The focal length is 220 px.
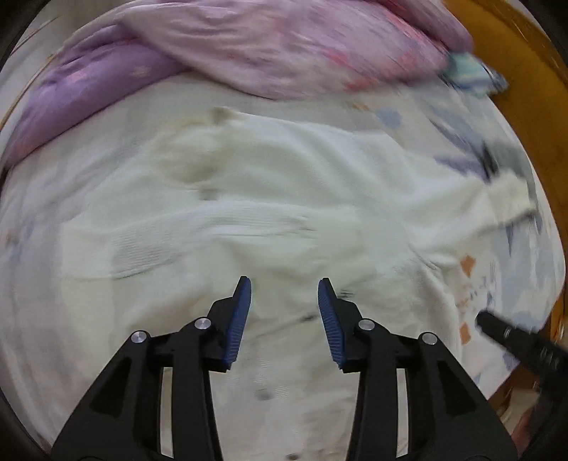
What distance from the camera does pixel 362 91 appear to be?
1.207 feet

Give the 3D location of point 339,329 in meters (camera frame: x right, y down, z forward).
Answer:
(0.019, 0.035, 0.070)

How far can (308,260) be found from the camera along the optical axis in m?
0.235

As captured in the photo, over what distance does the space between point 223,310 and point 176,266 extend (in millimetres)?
162

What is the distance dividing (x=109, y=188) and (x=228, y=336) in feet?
1.043

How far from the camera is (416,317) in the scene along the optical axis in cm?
21.9

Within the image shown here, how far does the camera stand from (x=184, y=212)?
244mm

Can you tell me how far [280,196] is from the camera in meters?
0.261

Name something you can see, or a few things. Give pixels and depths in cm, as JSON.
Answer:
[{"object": "cream white garment", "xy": [284, 198], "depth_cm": 26.1}]

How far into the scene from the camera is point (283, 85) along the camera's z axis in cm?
33.0

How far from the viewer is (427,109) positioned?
1.251ft

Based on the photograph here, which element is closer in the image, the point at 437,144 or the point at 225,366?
the point at 225,366

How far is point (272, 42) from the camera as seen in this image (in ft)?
1.034

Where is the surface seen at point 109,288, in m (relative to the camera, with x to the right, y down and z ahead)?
(-0.217, 0.073, 0.199)

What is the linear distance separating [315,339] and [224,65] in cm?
47.5

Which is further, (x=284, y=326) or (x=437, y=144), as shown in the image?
(x=437, y=144)

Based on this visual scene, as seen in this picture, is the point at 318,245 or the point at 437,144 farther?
the point at 437,144

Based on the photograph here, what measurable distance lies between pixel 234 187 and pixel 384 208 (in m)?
0.193
